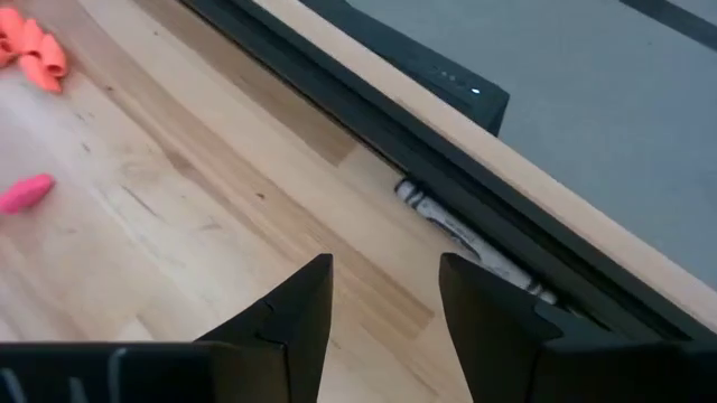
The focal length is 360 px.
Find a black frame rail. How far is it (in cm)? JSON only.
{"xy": [594, 281], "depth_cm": 13.1}
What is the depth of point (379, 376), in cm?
15.0
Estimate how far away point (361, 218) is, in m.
0.17
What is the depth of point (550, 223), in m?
0.14
